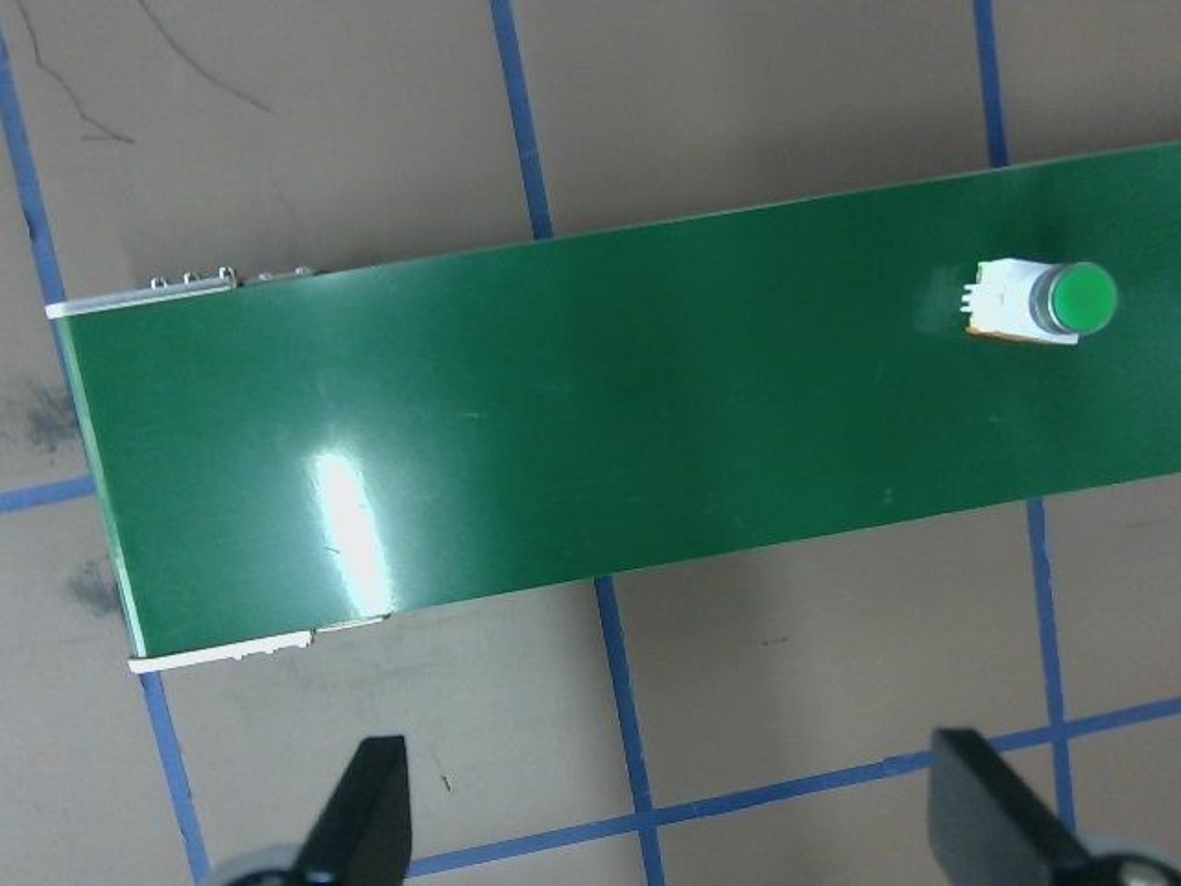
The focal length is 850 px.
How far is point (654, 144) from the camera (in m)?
0.43
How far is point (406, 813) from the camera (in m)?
0.14
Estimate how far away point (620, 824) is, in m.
0.47
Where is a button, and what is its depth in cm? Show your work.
Position in the image: (1032, 301)
Endpoints: (962, 298), (1117, 306)
Apparent size = √((1117 - 962)² + (306 - 298)²) = 155 px
True size ≈ 6.2 cm
Distance from the camera = focal length × true size / apparent size = 850 × 6.2 / 155 = 34.0 cm
